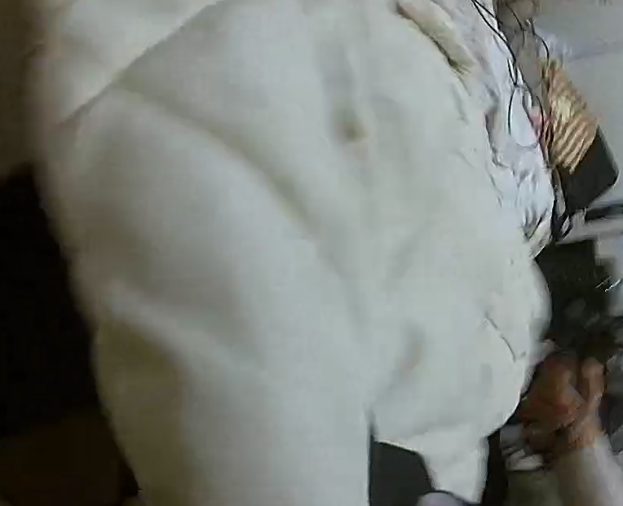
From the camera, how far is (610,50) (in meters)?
1.50

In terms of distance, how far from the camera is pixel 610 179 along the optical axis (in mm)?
1531

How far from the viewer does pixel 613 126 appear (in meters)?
1.52

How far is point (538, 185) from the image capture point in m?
1.02

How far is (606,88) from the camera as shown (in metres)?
1.53

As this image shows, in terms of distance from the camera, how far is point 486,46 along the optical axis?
977 millimetres

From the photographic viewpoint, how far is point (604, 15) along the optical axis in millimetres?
1489

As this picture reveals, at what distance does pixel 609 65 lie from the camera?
150.9cm
